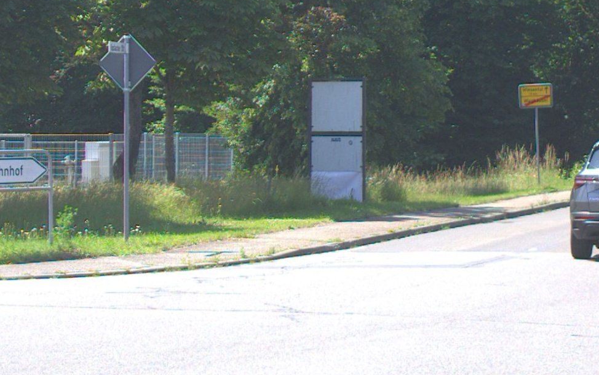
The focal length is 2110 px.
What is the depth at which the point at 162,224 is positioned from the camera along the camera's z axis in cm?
3314

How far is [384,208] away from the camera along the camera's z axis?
3866cm

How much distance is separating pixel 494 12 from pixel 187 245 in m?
52.3

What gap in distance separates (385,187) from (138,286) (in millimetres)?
24385

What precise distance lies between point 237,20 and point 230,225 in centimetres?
613

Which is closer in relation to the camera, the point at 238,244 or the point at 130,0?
the point at 238,244

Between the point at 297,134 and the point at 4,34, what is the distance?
24547 mm

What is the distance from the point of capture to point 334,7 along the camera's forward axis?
156 feet

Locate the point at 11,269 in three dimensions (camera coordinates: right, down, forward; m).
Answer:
(-3.33, 0.94, 24.34)

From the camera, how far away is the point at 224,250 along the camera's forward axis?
28.1 meters

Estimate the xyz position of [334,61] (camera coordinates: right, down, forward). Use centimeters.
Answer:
(80, -283, 4747)

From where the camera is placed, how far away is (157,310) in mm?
18240

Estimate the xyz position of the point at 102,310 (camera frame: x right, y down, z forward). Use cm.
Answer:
(-171, 106, 1833)

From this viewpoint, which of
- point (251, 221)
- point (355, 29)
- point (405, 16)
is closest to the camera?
point (251, 221)

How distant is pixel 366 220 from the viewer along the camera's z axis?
3583 cm

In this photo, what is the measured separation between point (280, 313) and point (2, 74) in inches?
684

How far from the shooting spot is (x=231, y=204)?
3674 centimetres

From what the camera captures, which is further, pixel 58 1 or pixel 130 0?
pixel 130 0

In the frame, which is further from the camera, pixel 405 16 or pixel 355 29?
pixel 405 16

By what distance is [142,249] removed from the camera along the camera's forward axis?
90.5ft

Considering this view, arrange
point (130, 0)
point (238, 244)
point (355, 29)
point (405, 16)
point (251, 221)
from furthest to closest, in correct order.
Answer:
point (405, 16) > point (355, 29) > point (130, 0) > point (251, 221) > point (238, 244)

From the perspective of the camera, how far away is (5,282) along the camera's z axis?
22.2 m

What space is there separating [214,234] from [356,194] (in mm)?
11913
